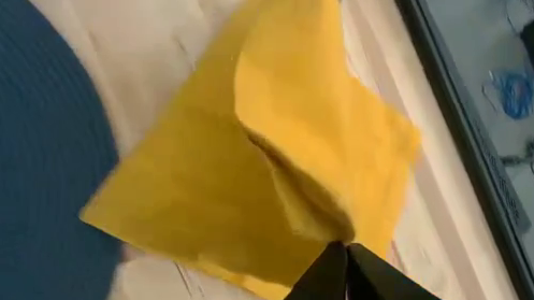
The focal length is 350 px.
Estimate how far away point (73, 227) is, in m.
0.212
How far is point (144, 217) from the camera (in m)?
0.231
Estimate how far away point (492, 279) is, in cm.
38.5
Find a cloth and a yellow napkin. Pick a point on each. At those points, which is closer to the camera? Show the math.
Cloth: pixel (42, 258), depth ≈ 20.2 cm
Yellow napkin: pixel (261, 187), depth ≈ 26.8 cm
Comparison: 20.2 < 26.8
Closer: cloth
